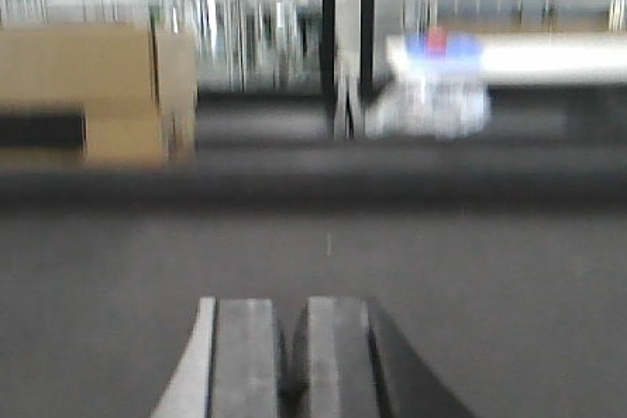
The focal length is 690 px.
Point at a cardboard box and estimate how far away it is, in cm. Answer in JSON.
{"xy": [117, 83], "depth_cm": 98.3}
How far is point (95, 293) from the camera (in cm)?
83.5
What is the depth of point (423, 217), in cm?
100.8
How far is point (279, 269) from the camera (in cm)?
87.0
